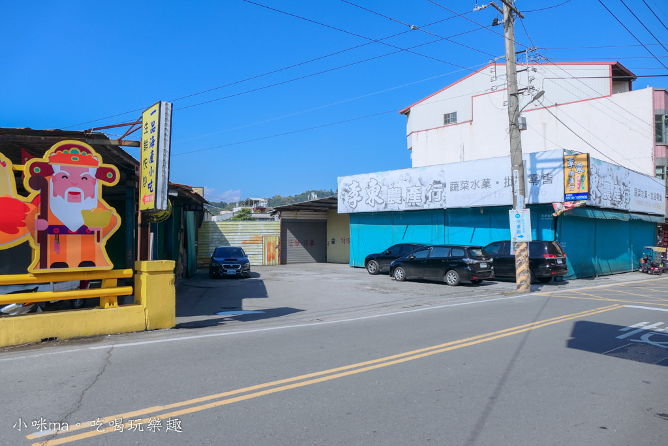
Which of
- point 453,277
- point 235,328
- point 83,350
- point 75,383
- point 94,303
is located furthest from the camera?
point 453,277

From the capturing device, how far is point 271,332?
8.49 meters

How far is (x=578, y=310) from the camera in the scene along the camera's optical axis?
1097 cm

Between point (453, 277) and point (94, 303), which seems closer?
point (94, 303)

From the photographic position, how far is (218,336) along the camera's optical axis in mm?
8070

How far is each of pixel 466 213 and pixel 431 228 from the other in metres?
2.20

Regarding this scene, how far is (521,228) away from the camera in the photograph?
15516 mm

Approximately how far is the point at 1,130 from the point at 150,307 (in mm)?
4003

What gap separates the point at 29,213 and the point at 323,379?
5.79 m

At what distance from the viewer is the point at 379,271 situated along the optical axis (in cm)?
2261

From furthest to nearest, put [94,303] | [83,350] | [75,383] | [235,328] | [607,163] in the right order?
[607,163] > [94,303] > [235,328] > [83,350] > [75,383]

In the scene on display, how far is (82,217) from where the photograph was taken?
27.3ft

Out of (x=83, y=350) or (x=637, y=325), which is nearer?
(x=83, y=350)

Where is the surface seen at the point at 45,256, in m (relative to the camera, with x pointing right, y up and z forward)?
(-4.85, -0.56, 7.95)

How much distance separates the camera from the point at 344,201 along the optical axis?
1105 inches

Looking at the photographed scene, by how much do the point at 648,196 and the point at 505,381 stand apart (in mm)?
25245

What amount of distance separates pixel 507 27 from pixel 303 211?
1989 centimetres

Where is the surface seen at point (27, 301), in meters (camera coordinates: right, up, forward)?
(-5.01, -1.28, 7.73)

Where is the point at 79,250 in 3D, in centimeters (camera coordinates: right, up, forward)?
(-447, -48, 830)

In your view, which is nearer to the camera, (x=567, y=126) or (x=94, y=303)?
(x=94, y=303)

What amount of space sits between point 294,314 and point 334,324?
75.4 inches

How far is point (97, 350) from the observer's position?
23.1 feet

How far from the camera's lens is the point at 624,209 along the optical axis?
74.2ft
